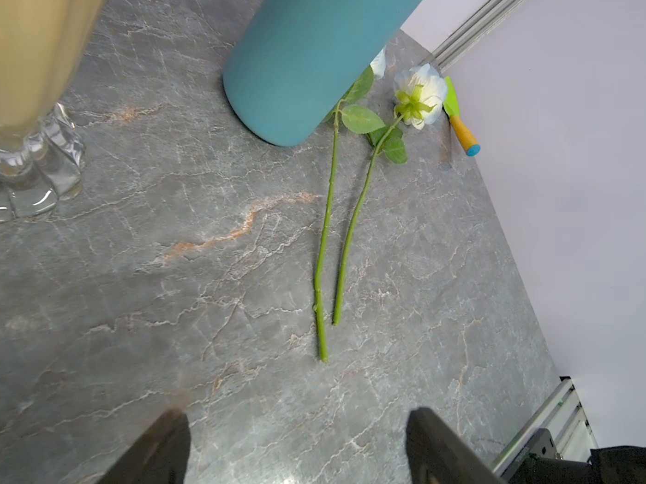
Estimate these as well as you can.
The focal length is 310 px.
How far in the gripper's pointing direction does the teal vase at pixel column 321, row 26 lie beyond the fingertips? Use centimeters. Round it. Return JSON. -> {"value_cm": 19}
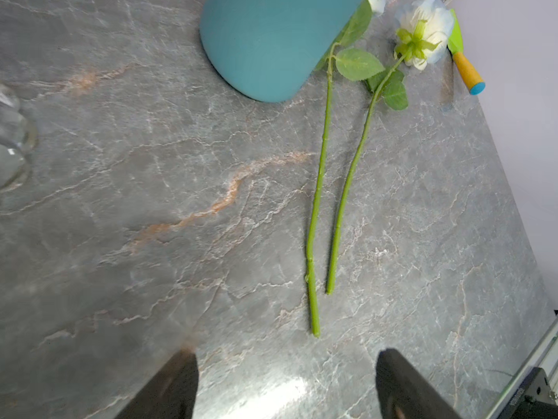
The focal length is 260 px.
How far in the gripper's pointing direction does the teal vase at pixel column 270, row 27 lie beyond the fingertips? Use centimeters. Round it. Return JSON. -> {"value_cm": 15}
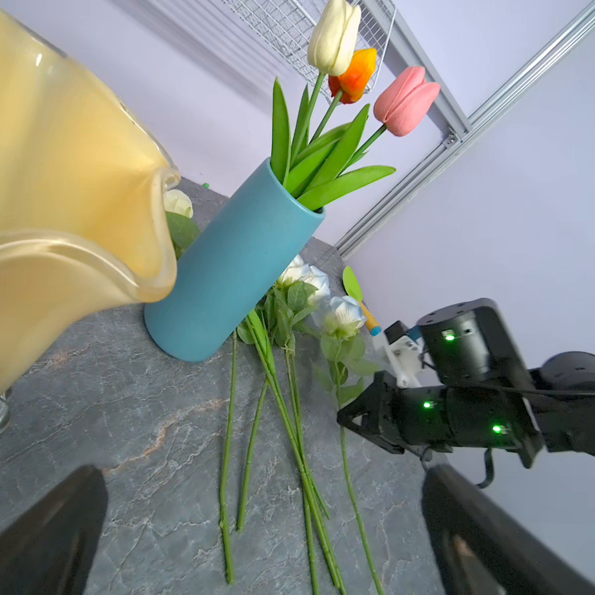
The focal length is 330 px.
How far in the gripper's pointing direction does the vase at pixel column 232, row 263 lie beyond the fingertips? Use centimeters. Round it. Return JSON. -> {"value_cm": 22}
